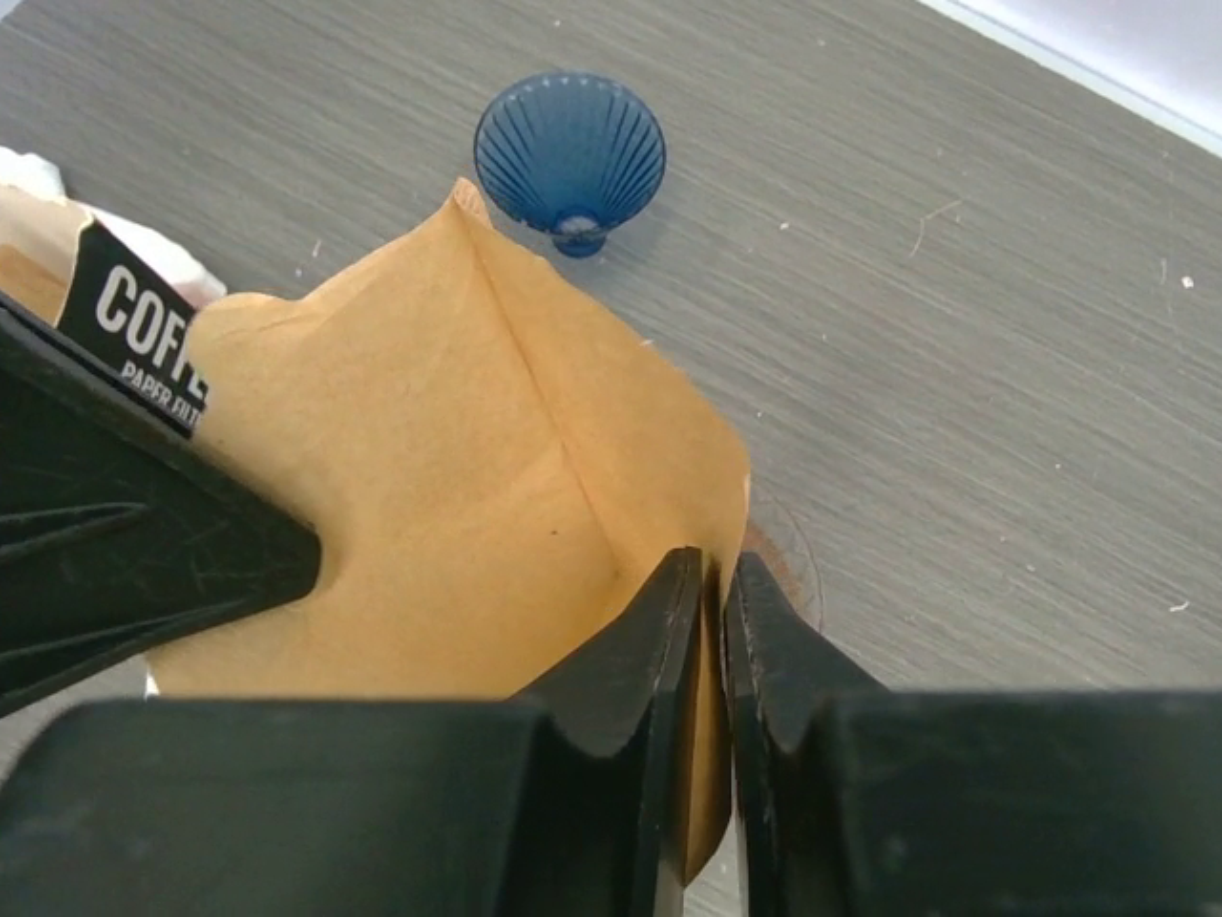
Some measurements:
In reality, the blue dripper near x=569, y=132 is 9 cm wide.
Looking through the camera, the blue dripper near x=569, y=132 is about 44 cm away.
